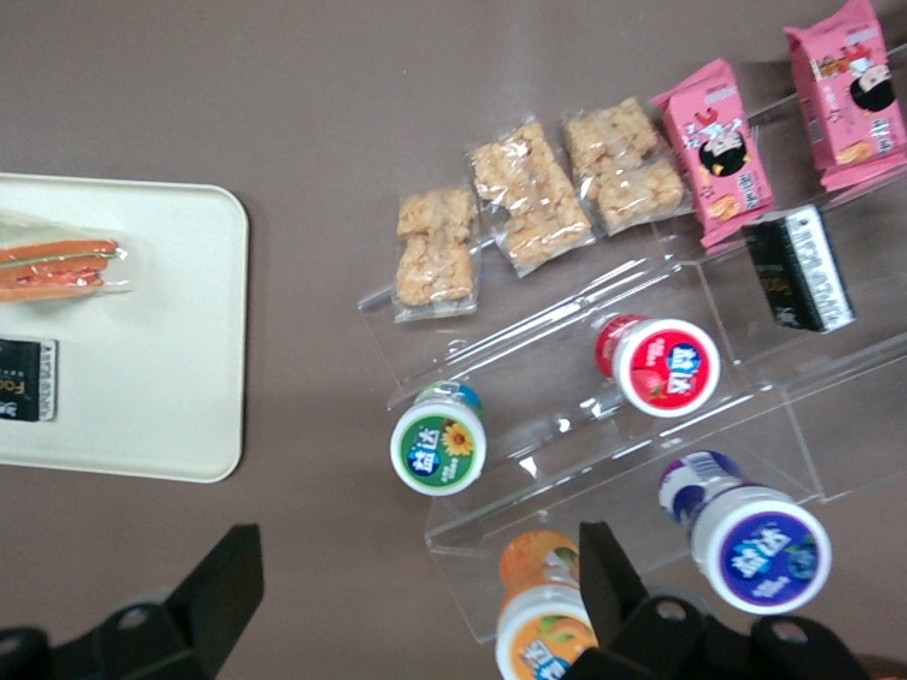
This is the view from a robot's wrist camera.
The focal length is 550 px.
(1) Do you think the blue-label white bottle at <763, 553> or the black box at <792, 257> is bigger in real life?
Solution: The blue-label white bottle.
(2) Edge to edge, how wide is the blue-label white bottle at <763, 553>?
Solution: 5.2 cm.
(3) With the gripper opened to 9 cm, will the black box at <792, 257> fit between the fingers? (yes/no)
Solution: Yes.
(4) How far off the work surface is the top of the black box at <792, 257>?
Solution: 14.3 cm.
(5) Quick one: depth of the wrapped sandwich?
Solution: 43.6 cm.
